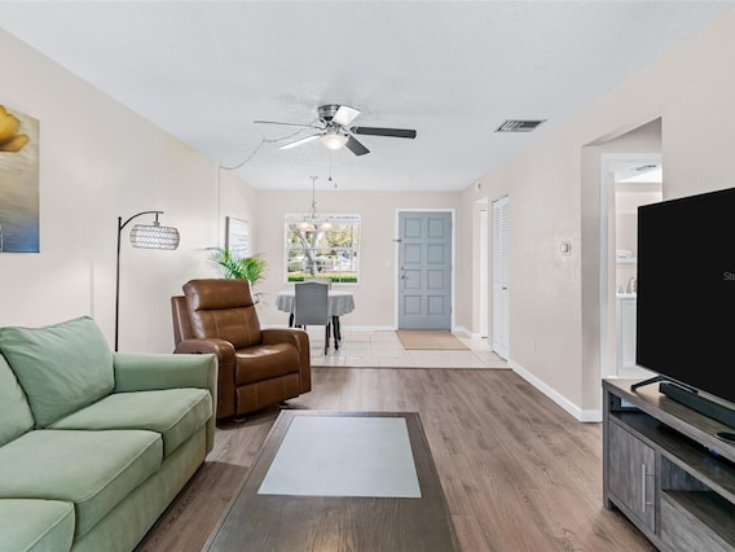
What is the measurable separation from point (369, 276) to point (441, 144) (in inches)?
139

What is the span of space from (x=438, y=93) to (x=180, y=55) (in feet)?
5.49

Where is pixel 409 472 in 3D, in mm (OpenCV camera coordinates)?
(158, 742, 1609)

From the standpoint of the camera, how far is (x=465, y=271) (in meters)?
7.33

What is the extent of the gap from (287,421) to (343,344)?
417 centimetres

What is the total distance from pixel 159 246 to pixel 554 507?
9.76 ft

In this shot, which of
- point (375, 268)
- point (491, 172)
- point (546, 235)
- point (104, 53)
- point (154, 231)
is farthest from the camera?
point (375, 268)

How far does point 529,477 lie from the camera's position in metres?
2.44

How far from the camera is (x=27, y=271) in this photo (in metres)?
2.34

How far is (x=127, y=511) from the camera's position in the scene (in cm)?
165

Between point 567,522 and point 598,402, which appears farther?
point 598,402

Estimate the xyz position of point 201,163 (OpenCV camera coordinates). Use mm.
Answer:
(-1876, -1260, 4718)

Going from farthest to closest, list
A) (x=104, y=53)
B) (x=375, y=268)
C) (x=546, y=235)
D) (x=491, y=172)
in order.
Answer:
(x=375, y=268) → (x=491, y=172) → (x=546, y=235) → (x=104, y=53)

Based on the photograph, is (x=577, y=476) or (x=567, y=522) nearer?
(x=567, y=522)

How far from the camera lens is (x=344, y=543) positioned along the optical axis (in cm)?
120

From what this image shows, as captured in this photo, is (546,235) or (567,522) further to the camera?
(546,235)

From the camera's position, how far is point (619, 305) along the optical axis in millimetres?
4188

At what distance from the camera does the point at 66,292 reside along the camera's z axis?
2.65 meters

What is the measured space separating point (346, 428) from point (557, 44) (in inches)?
90.2

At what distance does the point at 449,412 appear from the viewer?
3456mm

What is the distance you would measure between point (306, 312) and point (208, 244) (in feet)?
4.75

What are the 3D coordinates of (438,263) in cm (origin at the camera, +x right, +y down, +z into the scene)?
(125, -22, 757)

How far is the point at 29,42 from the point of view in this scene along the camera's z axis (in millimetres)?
2284
